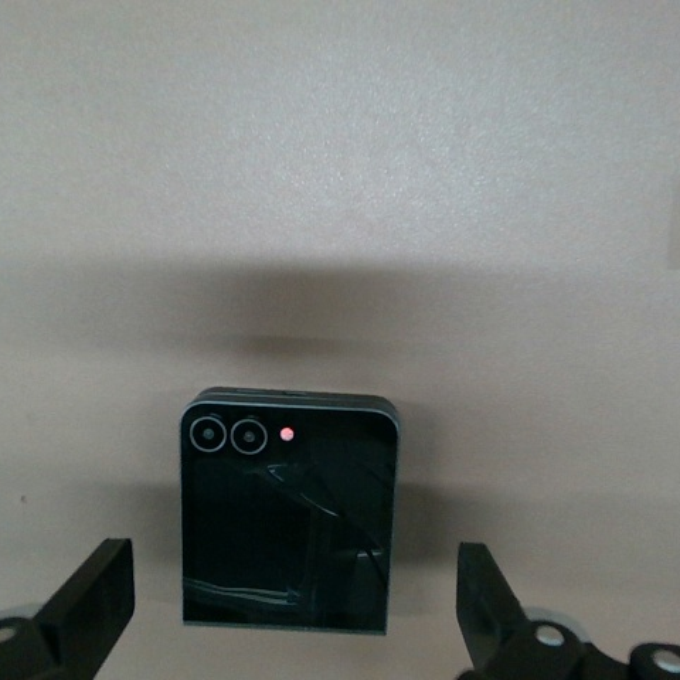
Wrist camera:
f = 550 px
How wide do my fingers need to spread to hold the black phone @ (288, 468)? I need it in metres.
0.069 m
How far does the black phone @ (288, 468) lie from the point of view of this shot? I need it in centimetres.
17.6 cm
